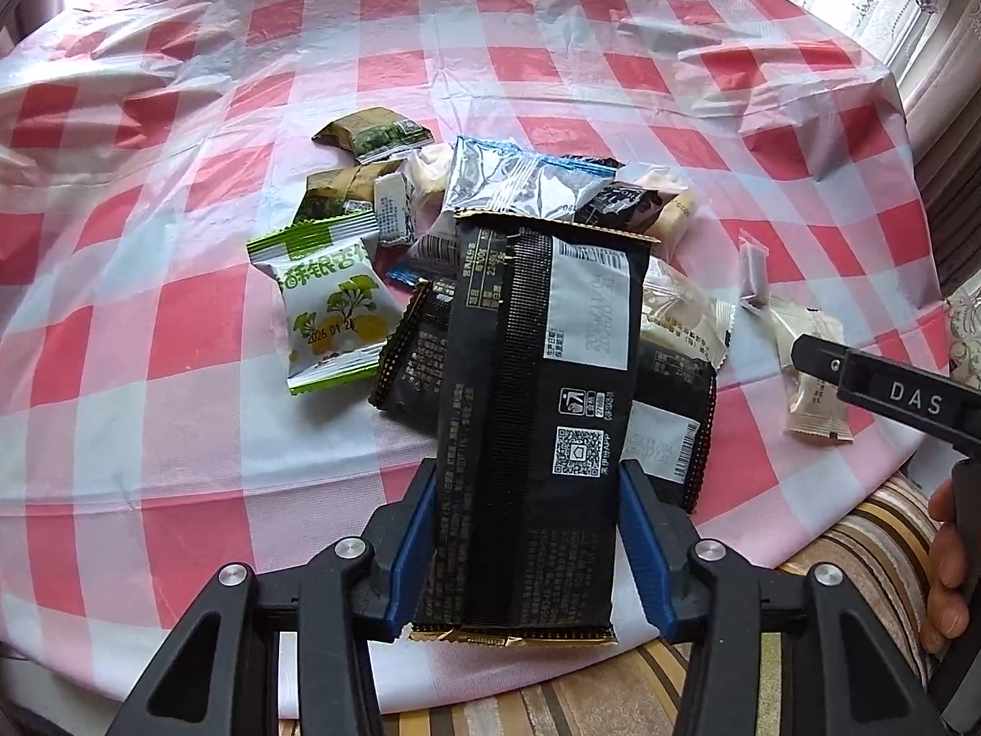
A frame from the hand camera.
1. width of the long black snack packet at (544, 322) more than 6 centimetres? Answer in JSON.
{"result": false}
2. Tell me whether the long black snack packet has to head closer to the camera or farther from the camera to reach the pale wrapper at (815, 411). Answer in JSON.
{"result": "farther"}
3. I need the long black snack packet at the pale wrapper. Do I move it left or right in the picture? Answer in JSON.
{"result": "right"}
